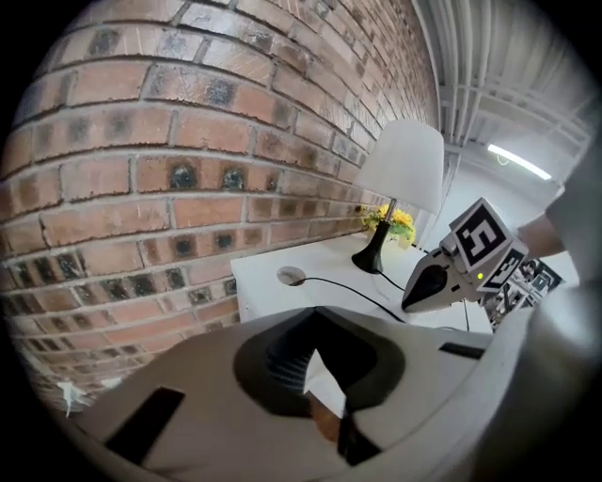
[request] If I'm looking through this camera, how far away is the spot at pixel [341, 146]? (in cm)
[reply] About 33.4 cm.
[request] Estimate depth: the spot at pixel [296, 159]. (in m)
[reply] About 0.268 m.
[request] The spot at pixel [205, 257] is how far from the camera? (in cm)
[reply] About 22.3 cm.
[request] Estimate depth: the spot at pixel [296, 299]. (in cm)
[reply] About 22.1 cm.
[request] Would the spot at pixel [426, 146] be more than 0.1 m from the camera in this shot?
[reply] Yes.
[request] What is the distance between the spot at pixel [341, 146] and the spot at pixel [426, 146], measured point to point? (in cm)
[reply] About 20.6 cm.
